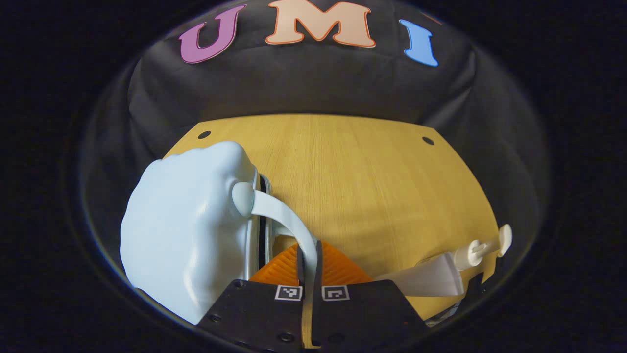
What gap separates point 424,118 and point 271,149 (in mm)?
652

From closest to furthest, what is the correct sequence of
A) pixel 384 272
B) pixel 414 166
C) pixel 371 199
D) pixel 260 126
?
pixel 384 272
pixel 371 199
pixel 414 166
pixel 260 126

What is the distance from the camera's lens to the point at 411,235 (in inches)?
9.25

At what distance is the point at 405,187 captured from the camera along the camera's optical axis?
12.27 inches

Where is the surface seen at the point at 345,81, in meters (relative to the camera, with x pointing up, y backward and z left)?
(0.369, -0.414, -0.108)

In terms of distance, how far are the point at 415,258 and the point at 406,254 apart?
0.022 meters

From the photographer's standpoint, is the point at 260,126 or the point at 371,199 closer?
the point at 371,199

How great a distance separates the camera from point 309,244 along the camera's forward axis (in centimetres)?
12.1

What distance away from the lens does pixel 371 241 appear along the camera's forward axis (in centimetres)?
23.2

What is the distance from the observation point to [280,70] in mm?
378

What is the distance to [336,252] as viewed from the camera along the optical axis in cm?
11.7

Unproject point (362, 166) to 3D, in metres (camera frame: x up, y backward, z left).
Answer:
(0.035, -0.353, -0.117)

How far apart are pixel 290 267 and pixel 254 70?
572 millimetres

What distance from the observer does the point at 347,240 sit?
0.236 meters

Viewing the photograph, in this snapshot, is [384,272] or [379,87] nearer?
[384,272]

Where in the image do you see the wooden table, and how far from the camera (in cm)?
(353, 176), 33.1 cm

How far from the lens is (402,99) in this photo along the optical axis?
448 millimetres

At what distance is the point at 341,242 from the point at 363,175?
0.173 meters
